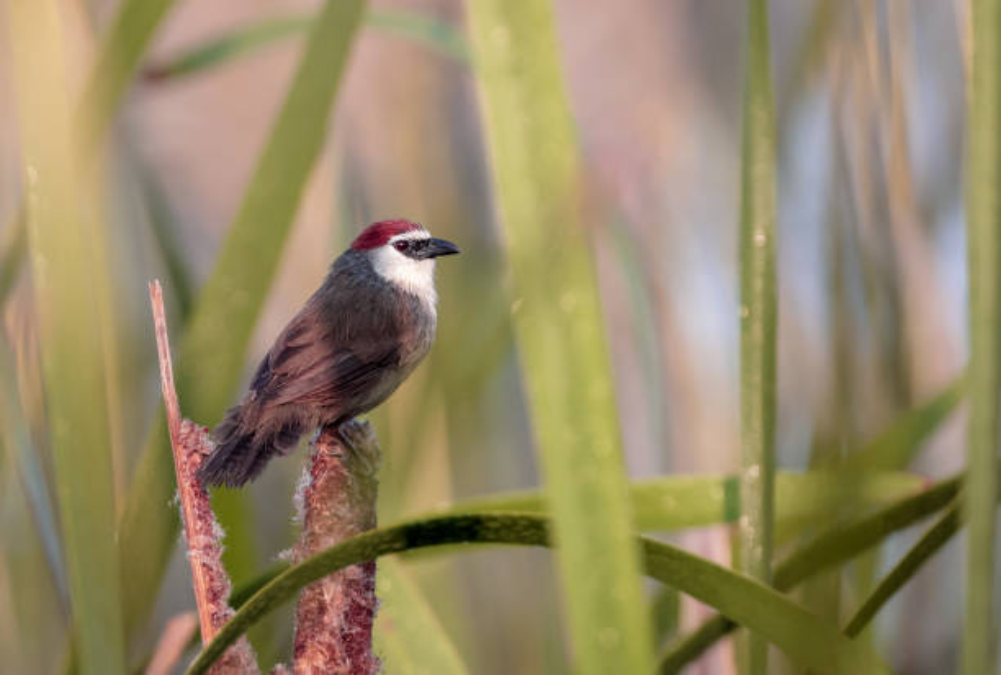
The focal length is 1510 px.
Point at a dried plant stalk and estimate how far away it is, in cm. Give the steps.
Pixel: (198, 514)
Endpoints: (152, 285), (234, 674)
Span in the image = sqrt((234 - 152)**2 + (674 - 285)**2) = 398 px
Physical span ~ 10.2 cm
Depth = focal length * physical span / span in the image = 1510 * 10.2 / 398 = 38.7 cm
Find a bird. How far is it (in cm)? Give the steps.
Pixel: (336, 350)
Endpoints: (215, 484), (437, 239)
Span in the image = sqrt((437 - 215)**2 + (484 - 239)**2) = 331 px
Physical span ~ 10.1 cm
Depth = focal length * physical span / span in the image = 1510 * 10.1 / 331 = 46.1 cm
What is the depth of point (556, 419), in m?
0.34
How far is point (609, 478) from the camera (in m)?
0.34
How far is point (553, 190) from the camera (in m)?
0.34
